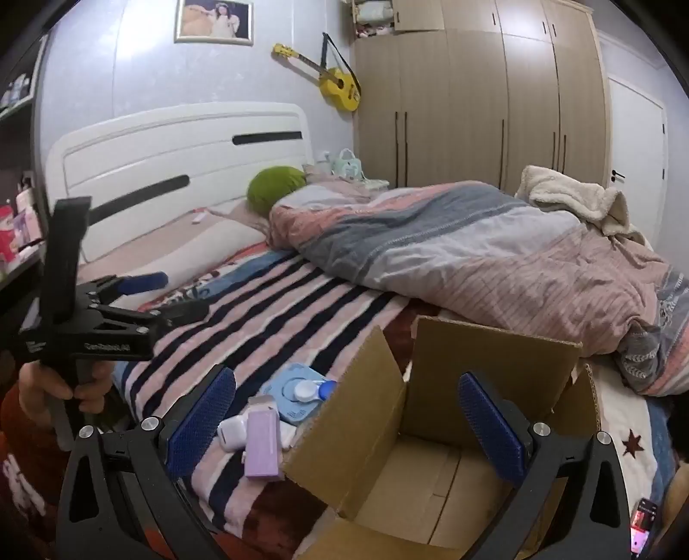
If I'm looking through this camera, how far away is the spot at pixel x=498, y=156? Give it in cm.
About 151.0 centimetres from the camera.

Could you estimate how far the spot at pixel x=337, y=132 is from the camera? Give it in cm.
Maybe 185.7 centimetres.

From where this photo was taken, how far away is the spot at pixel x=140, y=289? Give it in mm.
214 millimetres.

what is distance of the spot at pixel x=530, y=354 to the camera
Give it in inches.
About 6.5 inches.

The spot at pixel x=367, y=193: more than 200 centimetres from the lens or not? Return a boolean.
False

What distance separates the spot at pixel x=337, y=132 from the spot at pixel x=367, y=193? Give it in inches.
Approximately 51.5 inches.

